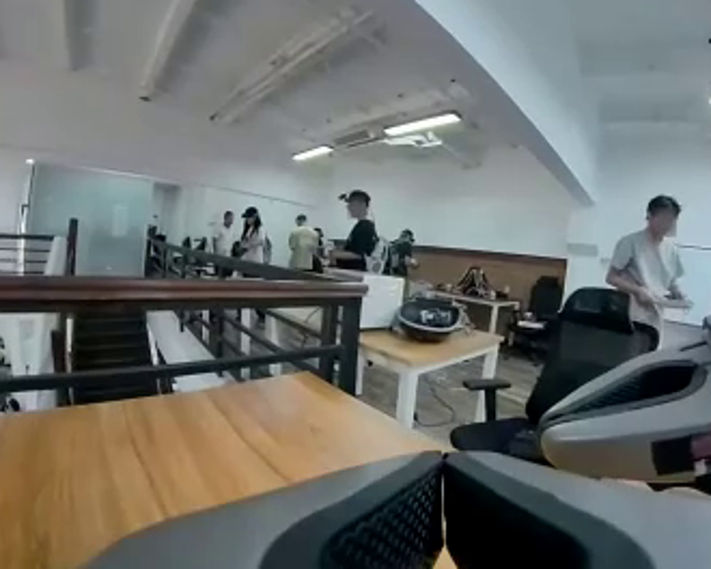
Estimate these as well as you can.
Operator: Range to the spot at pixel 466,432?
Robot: 119.2 cm
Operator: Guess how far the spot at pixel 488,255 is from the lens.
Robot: 450.4 cm
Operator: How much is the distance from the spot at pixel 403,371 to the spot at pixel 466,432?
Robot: 37.6 cm
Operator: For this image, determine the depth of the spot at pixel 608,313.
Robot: 107.7 cm
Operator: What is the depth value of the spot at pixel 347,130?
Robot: 502.6 cm
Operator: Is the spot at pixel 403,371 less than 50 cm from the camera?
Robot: no
